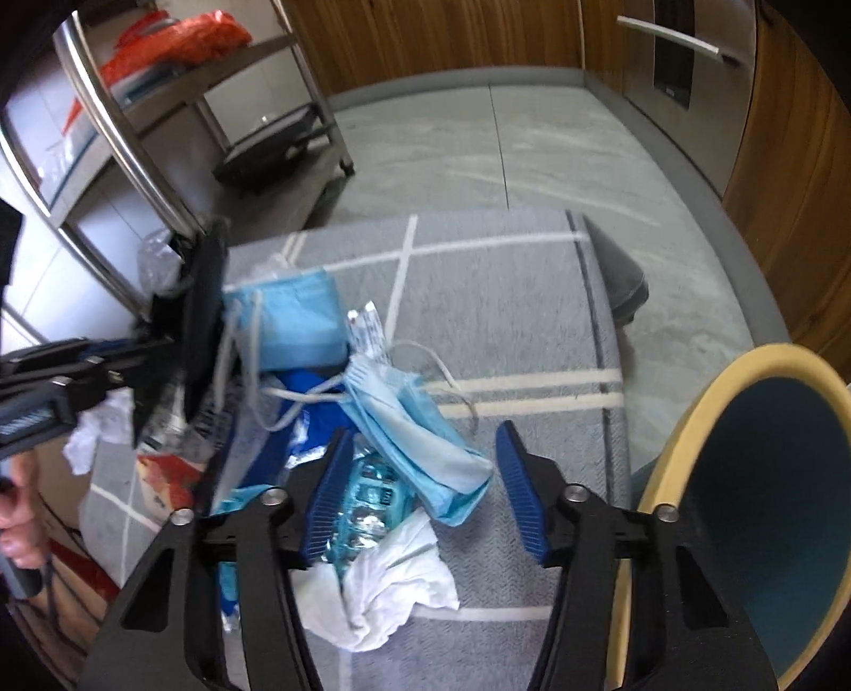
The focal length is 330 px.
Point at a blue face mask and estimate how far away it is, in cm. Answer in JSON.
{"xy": [388, 404], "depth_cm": 13.7}
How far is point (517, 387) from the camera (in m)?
0.180
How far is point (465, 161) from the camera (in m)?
0.732
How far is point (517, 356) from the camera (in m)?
0.190
